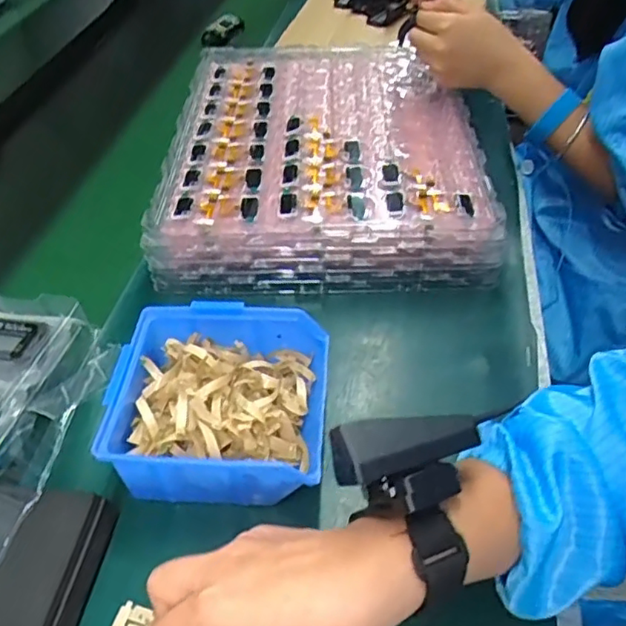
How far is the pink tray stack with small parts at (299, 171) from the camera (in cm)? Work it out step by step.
Opposite edges: (142, 217), (505, 217)
Real size ≈ 40.5 cm
Apparent size = 505 − 142 = 363 px
Focal length ≈ 590 px
Depth = focal length × real size / apparent size = 590 × 40.5 / 363 = 65.8 cm
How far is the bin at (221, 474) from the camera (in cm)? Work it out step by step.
Opposite edges: (104, 400), (326, 400)
Real size ≈ 15.4 cm
Apparent size = 326 − 104 = 222 px
Depth = focal length × real size / apparent size = 590 × 15.4 / 222 = 40.9 cm
